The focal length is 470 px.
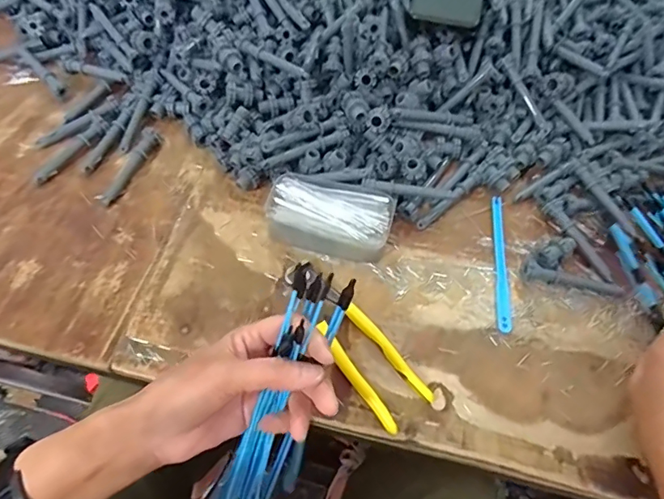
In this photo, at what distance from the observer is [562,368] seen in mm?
417

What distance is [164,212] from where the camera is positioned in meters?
0.48

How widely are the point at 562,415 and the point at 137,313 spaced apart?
1.243 ft

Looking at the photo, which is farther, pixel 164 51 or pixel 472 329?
pixel 164 51

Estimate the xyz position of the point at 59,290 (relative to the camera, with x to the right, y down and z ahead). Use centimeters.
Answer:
(-25.0, 3.8, 43.4)

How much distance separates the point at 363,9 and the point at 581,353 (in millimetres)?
415

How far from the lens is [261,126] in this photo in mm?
499

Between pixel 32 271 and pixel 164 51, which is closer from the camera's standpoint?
pixel 32 271

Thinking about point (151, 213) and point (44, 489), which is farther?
point (151, 213)

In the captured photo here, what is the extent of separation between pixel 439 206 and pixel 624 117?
0.25m

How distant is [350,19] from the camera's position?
491 mm

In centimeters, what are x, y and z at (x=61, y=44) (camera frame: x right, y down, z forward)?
(-34.0, -25.8, 59.7)

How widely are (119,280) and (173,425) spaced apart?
7.58 inches

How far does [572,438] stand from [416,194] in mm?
255

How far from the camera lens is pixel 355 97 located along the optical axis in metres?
0.50

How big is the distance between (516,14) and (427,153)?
203 millimetres

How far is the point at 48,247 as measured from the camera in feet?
1.50

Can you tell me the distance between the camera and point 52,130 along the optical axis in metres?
0.53

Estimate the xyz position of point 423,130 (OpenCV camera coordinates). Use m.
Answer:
(0.100, -0.129, 0.516)

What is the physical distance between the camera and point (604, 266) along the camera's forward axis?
17.99 inches

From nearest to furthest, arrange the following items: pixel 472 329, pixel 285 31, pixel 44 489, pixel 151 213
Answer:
pixel 44 489 → pixel 472 329 → pixel 151 213 → pixel 285 31

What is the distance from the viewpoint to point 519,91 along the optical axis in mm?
526

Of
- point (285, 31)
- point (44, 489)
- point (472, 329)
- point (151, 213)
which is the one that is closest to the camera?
point (44, 489)
